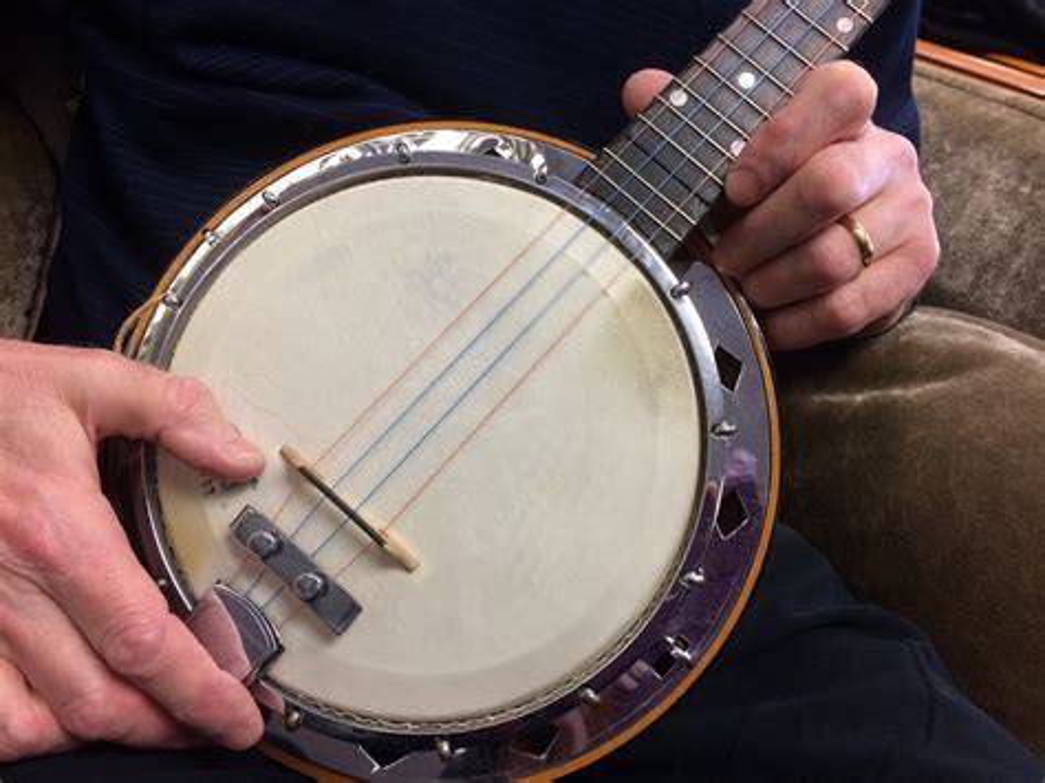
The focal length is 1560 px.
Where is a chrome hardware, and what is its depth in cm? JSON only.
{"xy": [296, 570], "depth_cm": 49.6}
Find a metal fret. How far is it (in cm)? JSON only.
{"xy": [636, 201], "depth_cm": 53.4}
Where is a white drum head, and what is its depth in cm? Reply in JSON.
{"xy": [448, 444], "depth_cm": 51.5}
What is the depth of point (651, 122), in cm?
54.7
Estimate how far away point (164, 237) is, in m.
0.585
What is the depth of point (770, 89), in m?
0.552
